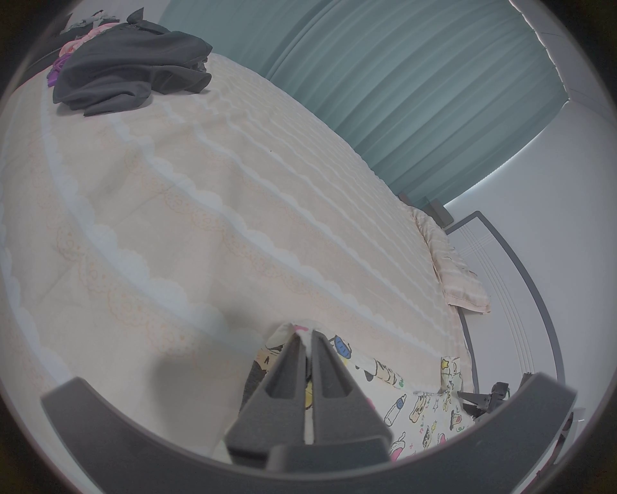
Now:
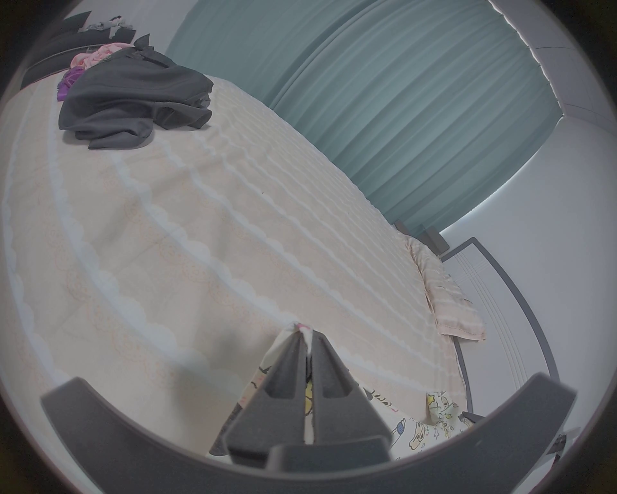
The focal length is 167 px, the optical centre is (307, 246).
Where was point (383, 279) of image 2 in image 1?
[394, 244]
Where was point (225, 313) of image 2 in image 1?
[243, 265]
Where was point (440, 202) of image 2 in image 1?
[445, 174]
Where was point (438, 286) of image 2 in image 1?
[444, 256]
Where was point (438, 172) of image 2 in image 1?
[443, 143]
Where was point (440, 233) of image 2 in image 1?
[444, 205]
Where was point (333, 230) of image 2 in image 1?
[343, 192]
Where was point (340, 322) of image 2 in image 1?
[360, 281]
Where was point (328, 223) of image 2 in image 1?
[338, 185]
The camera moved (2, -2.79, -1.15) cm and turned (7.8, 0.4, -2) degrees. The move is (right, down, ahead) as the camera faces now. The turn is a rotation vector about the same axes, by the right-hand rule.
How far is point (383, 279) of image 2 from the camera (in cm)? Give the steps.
In image 1: (394, 244)
Lens distortion: too large to triangulate
Depth ≈ 39.4 cm
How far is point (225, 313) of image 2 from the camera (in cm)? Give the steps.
In image 1: (243, 265)
Lens distortion: too large to triangulate
Depth ≈ 12.5 cm
